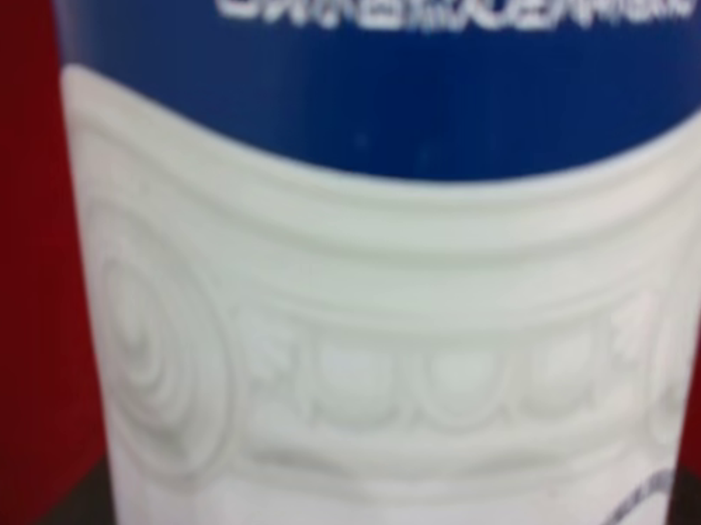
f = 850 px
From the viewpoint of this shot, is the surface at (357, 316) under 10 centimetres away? Yes
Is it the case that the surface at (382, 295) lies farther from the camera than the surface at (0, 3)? No
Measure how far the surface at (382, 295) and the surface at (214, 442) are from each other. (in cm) About 1.8 centimetres apart.
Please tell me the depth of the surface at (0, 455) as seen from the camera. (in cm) Roughly 36.3 centimetres from the viewpoint.
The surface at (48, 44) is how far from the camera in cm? Looks like 40.8 centimetres.
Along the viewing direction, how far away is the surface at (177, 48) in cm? It's roughly 5.8 centimetres from the lens.
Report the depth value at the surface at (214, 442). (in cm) About 6.6 centimetres.
